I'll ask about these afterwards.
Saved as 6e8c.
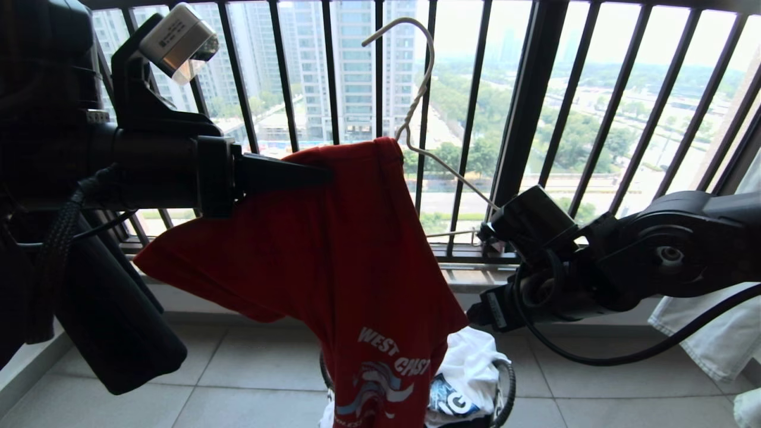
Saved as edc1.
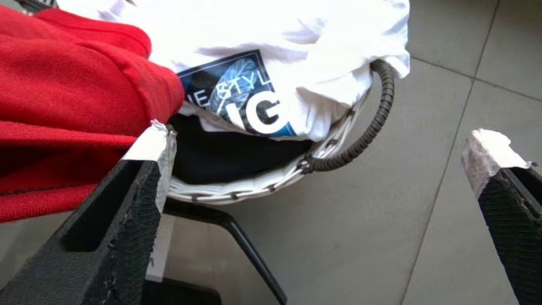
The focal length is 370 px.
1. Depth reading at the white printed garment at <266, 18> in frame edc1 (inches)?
Estimated at 15.6in.
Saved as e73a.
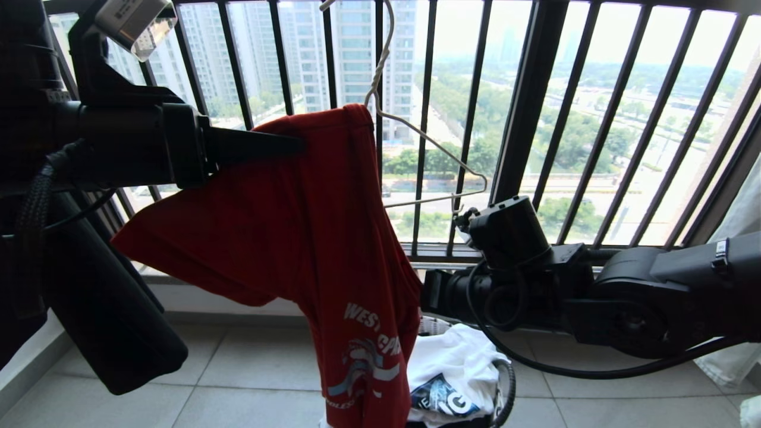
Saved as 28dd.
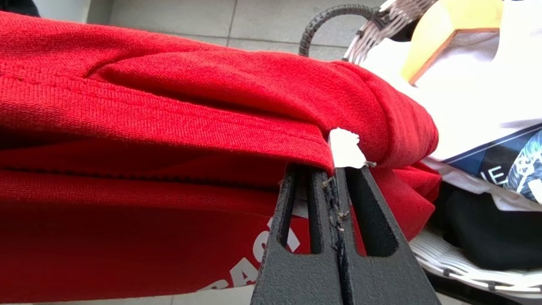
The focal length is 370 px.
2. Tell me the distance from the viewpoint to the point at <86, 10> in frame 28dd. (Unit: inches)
The point at <86, 10> in frame 28dd sits about 50.9in away.
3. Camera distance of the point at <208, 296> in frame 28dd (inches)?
I'd say 39.9in.
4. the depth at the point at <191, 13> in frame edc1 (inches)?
About 15.5in.
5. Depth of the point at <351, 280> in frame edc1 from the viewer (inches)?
The point at <351, 280> in frame edc1 sits about 31.0in away.
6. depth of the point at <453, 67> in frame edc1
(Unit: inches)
It's about 30.0in away.
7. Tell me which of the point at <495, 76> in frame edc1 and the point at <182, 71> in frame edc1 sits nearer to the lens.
the point at <182, 71> in frame edc1
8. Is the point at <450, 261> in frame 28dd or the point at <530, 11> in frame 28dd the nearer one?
Should be the point at <530, 11> in frame 28dd.
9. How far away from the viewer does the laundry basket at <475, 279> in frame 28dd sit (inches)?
The laundry basket at <475, 279> in frame 28dd sits about 14.5in away.
